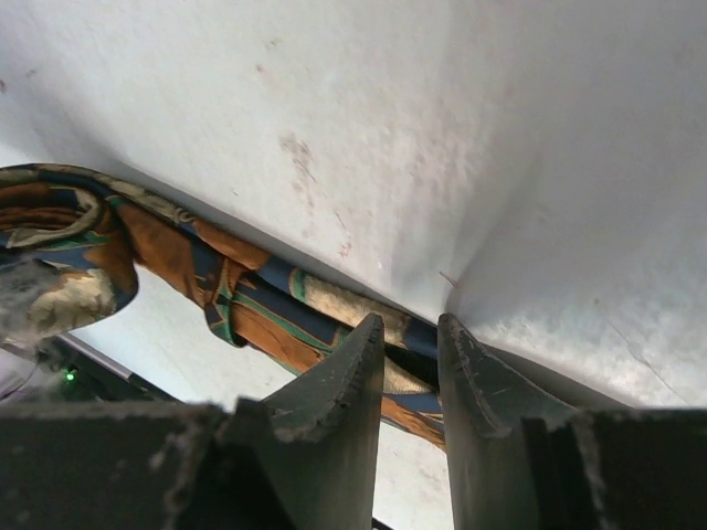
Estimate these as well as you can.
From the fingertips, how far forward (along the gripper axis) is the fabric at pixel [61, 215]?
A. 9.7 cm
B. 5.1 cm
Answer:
B. 5.1 cm
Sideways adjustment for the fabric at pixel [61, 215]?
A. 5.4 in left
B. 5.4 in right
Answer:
A. 5.4 in left
